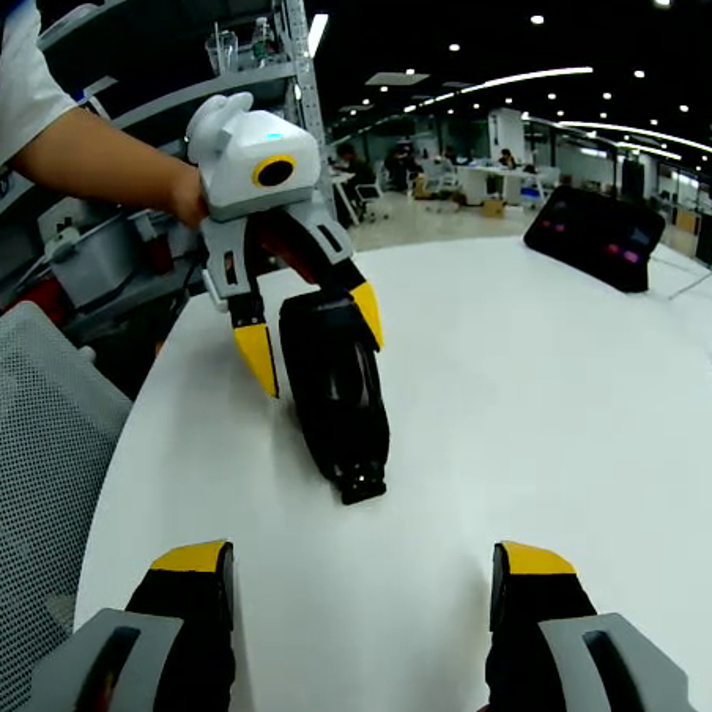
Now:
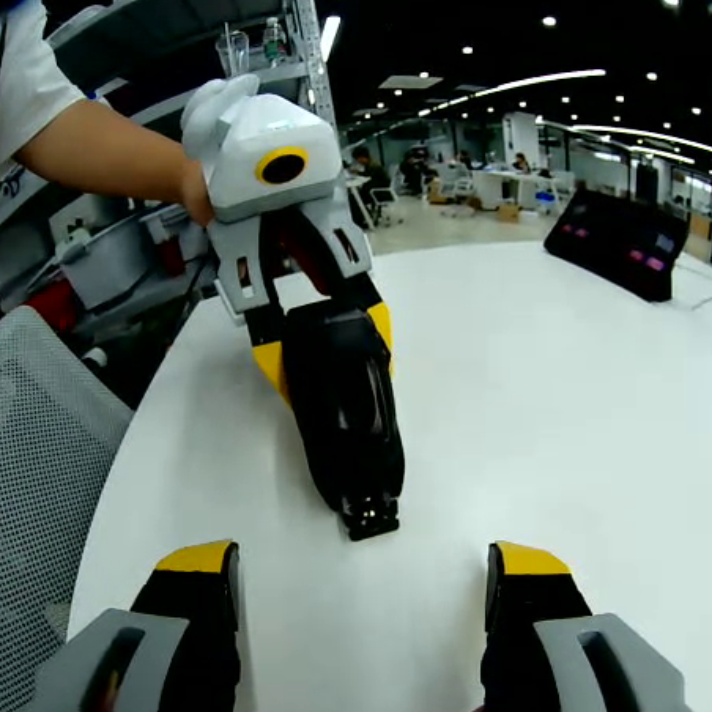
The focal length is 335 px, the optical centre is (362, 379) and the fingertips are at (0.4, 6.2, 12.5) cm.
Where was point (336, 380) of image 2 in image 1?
[327, 357]
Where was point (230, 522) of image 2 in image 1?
[228, 505]
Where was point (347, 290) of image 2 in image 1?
[338, 285]
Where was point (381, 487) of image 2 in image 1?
[370, 456]
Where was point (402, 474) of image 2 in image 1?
[387, 444]
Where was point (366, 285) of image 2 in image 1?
[350, 273]
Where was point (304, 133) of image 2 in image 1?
[293, 142]
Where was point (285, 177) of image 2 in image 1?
[276, 181]
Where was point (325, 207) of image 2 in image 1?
[307, 207]
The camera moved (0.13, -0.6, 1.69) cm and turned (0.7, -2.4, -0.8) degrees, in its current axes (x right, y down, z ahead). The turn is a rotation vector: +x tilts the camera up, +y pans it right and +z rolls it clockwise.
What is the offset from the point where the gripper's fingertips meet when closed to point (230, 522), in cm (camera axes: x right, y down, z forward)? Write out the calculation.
Same point in image 1: (228, 505)
Lens distortion: too large to triangulate
Depth ≈ 16.9 cm
Right of the camera ≈ -7.6 cm
Down from the camera ≈ 8.2 cm
Offset = (right, down, depth) − fingertips = (-7.6, 8.2, 16.9) − (0.4, 6.2, 12.5) = (-8.0, 2.0, 4.4) cm
If I closed now, would that point be between the fingertips? no
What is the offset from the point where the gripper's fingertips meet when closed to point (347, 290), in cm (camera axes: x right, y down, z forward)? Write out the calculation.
Same point in image 1: (338, 285)
Lens distortion: small
Corrected for the turn = (338, 285) rotated by (-0.7, 2.4, 0.8) degrees = (353, 289)
Disparity in x = 353 − 347 = 6 px, too small to triangulate
Depth ≈ 20.4 cm
Right of the camera = (x − centre x) × depth ÷ focal length = (347 − 362) × 20.4 ÷ 335 = -0.9 cm
Down from the camera = (y − centre y) × depth ÷ focal length = (290 − 379) × 20.4 ÷ 335 = -5.4 cm
Offset = (right, down, depth) − fingertips = (-0.9, -5.4, 20.4) − (0.4, 6.2, 12.5) = (-1.3, -11.6, 7.9) cm
If I closed now, would that point be between the fingertips? no
